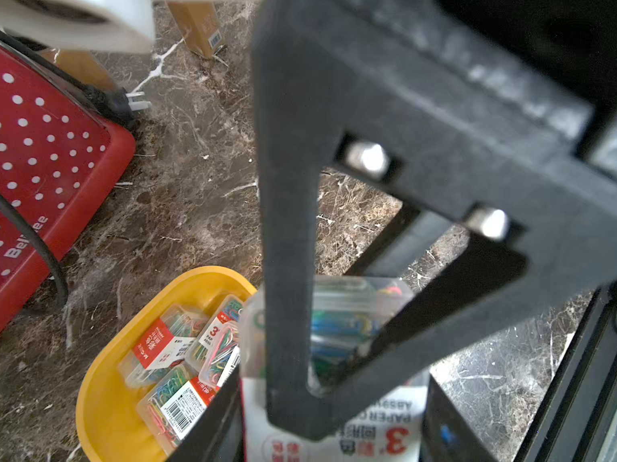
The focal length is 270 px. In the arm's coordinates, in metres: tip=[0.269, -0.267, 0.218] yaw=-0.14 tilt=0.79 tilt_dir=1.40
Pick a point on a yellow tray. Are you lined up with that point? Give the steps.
Yellow tray: at (115, 436)
Spot straight below the gripper: (328, 373)
Error right in the picture ≈ -0.169 m
Error up in the picture ≈ -0.069 m
Picture right, in the arm's axes = (cos(yaw), sin(yaw)) = (cos(-0.14), sin(-0.14)) = (0.990, -0.140)
Picture up, in the arm's axes = (-sin(yaw), cos(yaw)) = (0.140, 0.990)
Move = error right * picture right + error up * picture up = -0.169 * (0.990, -0.140) + (-0.069) * (0.140, 0.990) = (-0.177, -0.045) m
Target = tip + move = (0.269, -0.267) + (-0.177, -0.045) = (0.092, -0.312) m
Distance to move = sqrt((-0.177)^2 + (-0.045)^2) = 0.183 m
Lined up (within 0.02 m)? 0.183 >= 0.02, so no
